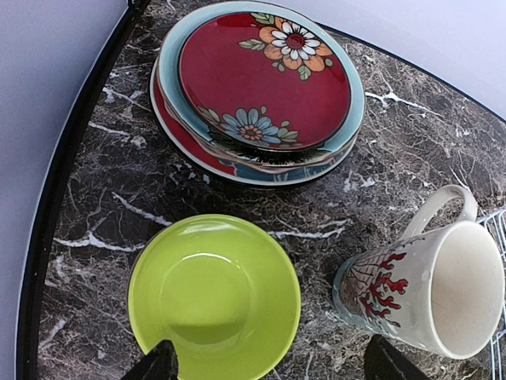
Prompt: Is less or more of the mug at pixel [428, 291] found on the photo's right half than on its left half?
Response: More

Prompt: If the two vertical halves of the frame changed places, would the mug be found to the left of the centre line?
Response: Yes

